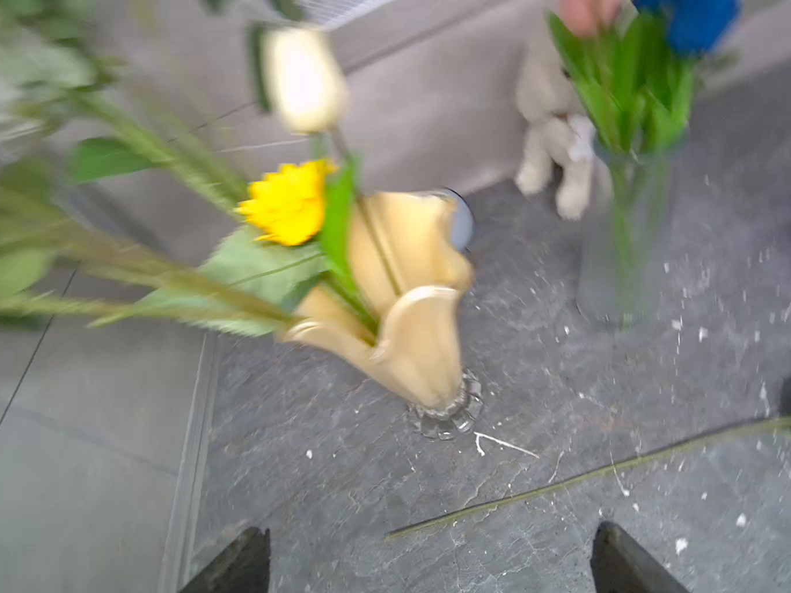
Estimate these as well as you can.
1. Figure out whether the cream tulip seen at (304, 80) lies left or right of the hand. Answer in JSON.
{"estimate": "left"}
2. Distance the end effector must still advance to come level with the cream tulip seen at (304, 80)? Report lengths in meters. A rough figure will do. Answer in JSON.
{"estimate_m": 0.16}
